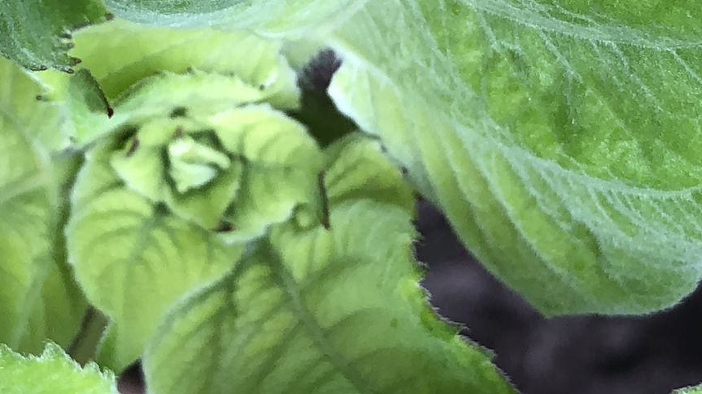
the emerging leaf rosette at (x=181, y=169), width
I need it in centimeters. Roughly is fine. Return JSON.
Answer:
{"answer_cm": 4}
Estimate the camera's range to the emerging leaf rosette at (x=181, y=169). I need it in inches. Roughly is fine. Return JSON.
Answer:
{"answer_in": 11}
